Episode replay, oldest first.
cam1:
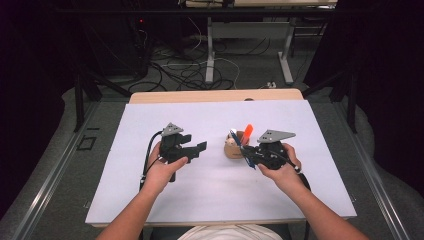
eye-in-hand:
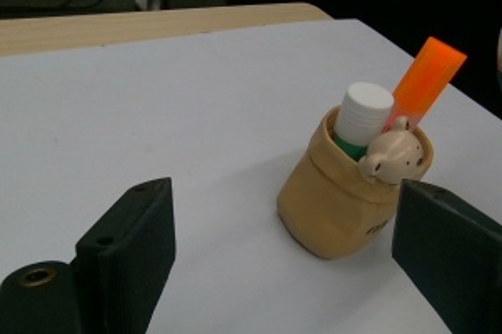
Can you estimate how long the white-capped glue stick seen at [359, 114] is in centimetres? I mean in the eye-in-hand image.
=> Approximately 3.7 centimetres
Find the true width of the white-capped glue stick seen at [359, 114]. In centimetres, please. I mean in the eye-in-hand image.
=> Approximately 2.3 centimetres
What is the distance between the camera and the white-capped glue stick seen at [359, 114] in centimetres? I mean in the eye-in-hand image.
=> Approximately 18.9 centimetres
